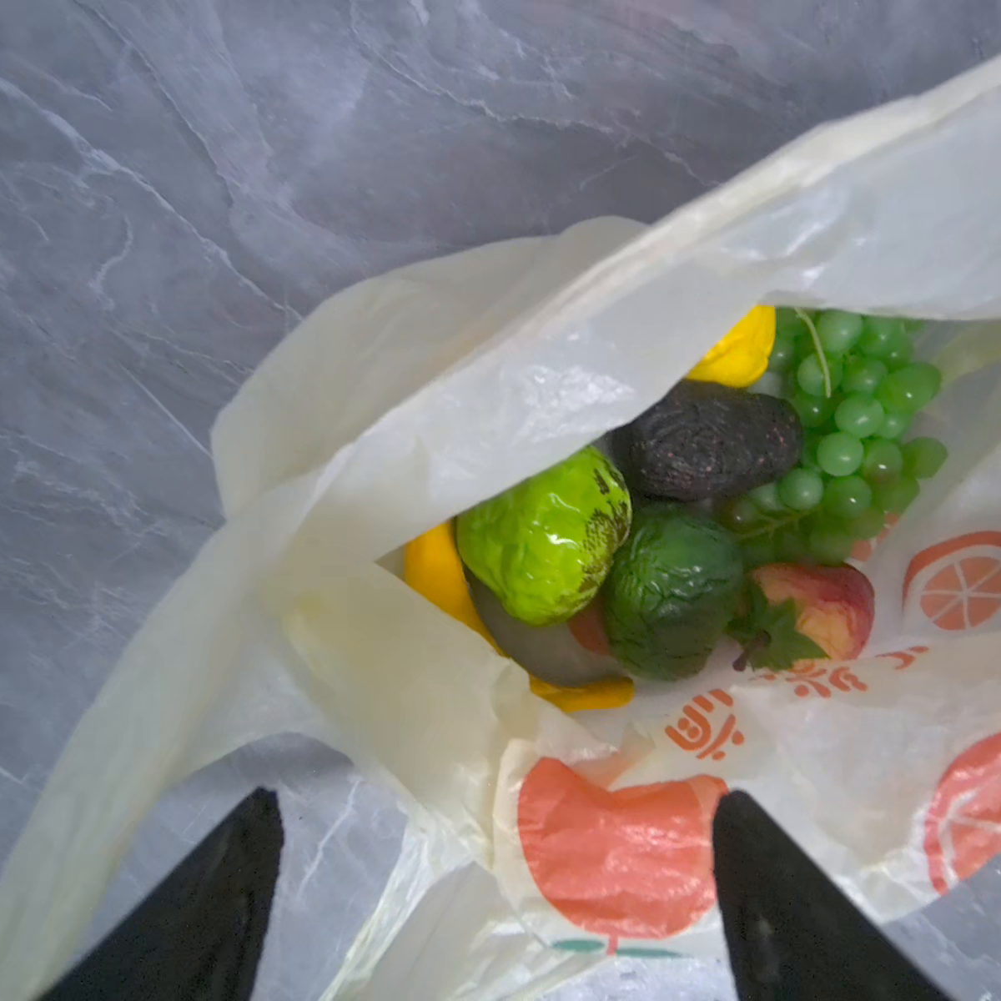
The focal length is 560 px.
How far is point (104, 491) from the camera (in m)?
0.26
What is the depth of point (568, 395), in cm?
12.2
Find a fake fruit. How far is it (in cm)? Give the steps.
Location: (670, 520)
Edge pixels: (636, 676), (705, 514)
Span in pixels = sqrt((705 - 636)^2 + (676 - 514)^2) = 176 px
Physical span ≈ 6.9 cm
Distance from the camera = focal length * physical span / span in pixels = 560 * 6.9 / 176 = 22.0 cm
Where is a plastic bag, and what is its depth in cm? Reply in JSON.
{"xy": [948, 218], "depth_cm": 11.0}
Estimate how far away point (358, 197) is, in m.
0.30
